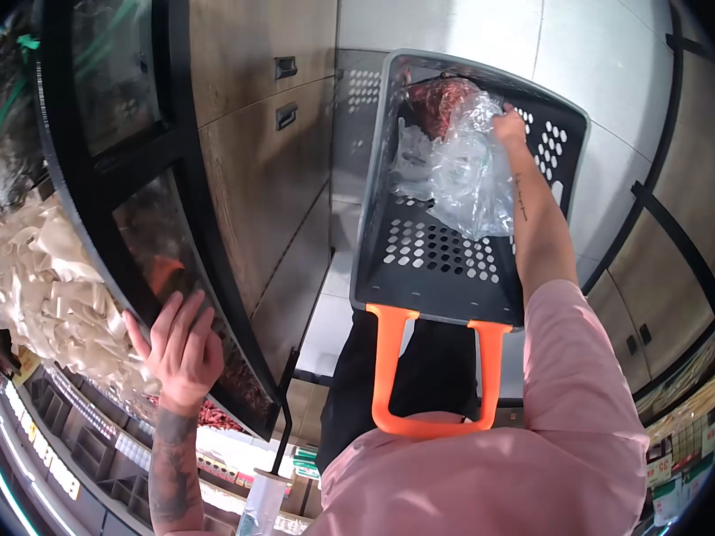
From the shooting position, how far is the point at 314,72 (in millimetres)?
494

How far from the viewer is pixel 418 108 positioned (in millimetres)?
682

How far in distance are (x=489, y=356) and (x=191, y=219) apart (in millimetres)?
524

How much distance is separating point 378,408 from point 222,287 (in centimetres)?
31.6

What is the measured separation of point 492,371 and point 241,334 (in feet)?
1.538

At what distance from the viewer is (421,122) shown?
0.700m

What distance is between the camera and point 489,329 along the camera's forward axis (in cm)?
48.9

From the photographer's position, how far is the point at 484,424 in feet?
1.277

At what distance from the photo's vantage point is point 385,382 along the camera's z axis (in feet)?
1.425

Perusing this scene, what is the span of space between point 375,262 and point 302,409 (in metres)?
2.086

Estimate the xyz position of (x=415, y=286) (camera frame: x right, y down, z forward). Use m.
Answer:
(0.118, 0.038, 0.550)

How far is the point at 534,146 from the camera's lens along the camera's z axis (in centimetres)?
48.6

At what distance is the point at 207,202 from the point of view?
0.285 metres

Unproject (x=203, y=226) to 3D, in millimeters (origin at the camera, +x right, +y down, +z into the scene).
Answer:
(-189, -51, 297)

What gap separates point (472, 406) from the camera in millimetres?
459

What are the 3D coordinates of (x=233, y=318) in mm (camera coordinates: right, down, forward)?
(-209, 86, 425)
